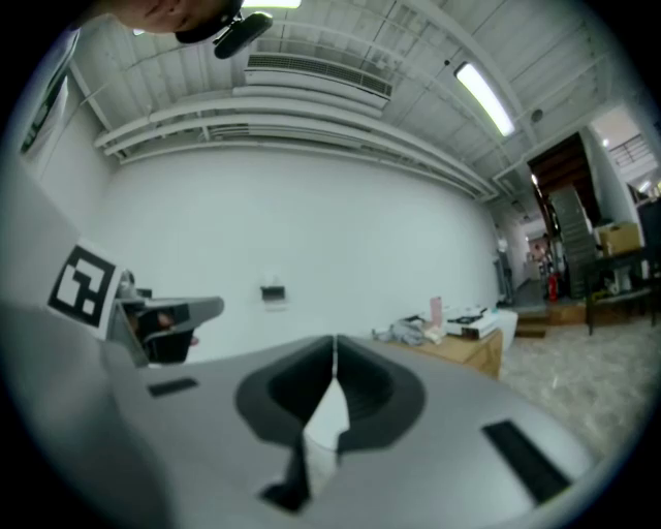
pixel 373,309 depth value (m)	1.3
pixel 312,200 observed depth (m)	1.4
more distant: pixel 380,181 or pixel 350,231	pixel 380,181
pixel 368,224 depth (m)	1.5
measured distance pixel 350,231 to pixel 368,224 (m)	0.2
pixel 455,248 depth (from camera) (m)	1.9
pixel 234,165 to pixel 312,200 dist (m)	0.9
